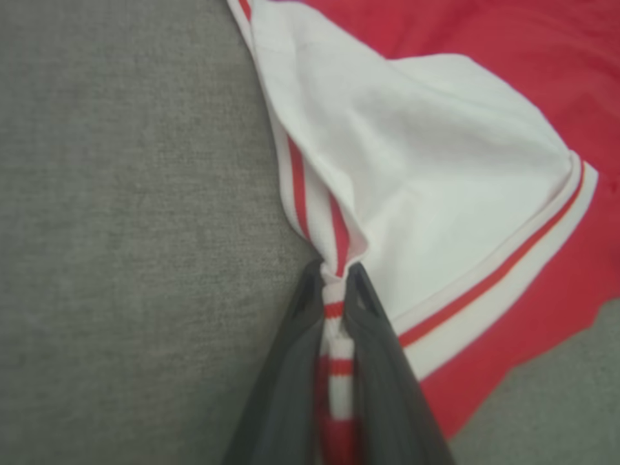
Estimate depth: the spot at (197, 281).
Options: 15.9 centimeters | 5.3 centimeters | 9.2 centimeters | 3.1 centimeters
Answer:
9.2 centimeters
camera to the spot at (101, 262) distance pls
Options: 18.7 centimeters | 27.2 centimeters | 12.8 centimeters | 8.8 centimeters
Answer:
8.8 centimeters
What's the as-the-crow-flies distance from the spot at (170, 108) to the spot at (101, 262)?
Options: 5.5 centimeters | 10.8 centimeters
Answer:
5.5 centimeters
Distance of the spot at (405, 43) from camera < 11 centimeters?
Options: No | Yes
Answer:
No
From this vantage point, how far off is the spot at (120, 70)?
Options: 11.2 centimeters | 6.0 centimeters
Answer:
11.2 centimeters
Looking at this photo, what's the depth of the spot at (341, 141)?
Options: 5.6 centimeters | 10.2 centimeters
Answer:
10.2 centimeters
